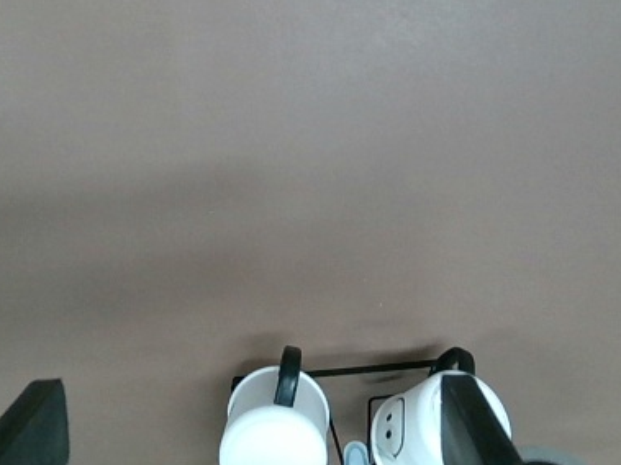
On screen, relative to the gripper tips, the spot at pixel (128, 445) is lower.
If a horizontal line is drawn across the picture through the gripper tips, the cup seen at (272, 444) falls below it.
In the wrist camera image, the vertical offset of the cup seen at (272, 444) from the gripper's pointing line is 20.7 cm down.
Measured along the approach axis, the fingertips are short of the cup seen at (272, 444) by 31.5 cm.
